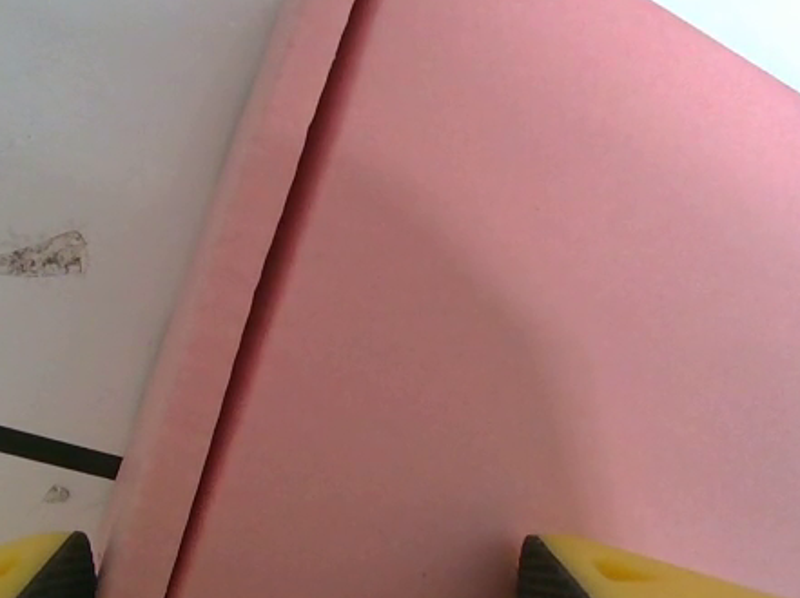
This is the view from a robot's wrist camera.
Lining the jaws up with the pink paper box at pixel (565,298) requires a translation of 0.036 m to the right and 0.029 m up.
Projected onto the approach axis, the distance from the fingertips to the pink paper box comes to 0.021 m.
